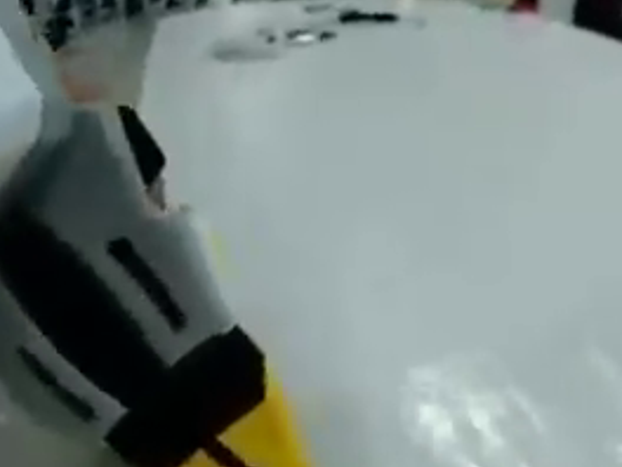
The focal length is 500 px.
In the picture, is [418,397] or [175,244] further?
[418,397]

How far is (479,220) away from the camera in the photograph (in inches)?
13.39

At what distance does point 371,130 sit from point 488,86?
0.234m

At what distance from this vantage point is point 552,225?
13.08 inches

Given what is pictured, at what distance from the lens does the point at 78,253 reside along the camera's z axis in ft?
0.366

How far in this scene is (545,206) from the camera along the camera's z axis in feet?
1.162

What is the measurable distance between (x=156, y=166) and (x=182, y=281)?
1.13 inches

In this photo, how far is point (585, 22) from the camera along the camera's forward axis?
1.825 metres

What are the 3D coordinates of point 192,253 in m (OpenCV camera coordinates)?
(-0.030, 0.004, 0.120)

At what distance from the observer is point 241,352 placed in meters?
0.133

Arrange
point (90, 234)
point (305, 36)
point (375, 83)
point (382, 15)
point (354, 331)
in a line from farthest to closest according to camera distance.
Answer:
point (382, 15) → point (305, 36) → point (375, 83) → point (354, 331) → point (90, 234)

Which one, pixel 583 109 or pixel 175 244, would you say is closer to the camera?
pixel 175 244

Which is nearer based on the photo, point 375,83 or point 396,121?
point 396,121

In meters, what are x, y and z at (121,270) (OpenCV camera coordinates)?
(-0.047, 0.008, 0.116)

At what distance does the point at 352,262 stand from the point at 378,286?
0.091ft

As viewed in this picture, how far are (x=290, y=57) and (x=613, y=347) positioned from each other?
24.57 inches

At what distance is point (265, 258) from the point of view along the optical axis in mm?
315

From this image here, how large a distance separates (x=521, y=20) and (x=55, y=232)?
129.7cm

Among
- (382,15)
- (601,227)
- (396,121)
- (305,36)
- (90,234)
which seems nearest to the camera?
(90,234)

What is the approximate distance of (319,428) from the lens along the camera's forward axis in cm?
21.0

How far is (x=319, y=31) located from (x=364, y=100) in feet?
1.295

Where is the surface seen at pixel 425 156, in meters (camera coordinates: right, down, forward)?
(0.099, -0.068, 0.428)

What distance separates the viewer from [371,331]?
257 mm
